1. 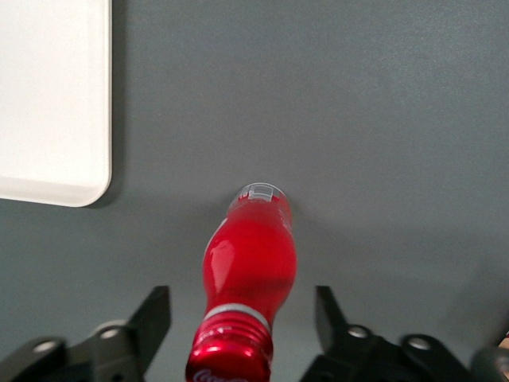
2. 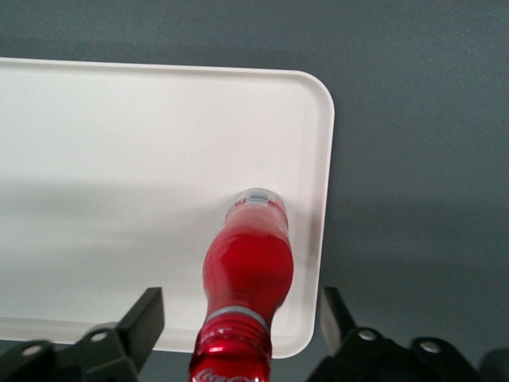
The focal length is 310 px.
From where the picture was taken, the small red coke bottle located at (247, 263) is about 13.6 cm away.
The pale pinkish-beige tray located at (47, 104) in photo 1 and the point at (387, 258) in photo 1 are 33.2 cm apart.
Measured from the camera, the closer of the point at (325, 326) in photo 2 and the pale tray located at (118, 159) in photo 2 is the point at (325, 326) in photo 2.
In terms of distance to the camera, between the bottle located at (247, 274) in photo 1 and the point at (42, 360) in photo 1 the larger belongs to the bottle located at (247, 274) in photo 1.
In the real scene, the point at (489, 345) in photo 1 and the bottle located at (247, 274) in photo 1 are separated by 30.1 cm, point to point.
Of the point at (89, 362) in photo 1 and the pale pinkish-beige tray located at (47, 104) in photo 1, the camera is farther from the pale pinkish-beige tray located at (47, 104) in photo 1.
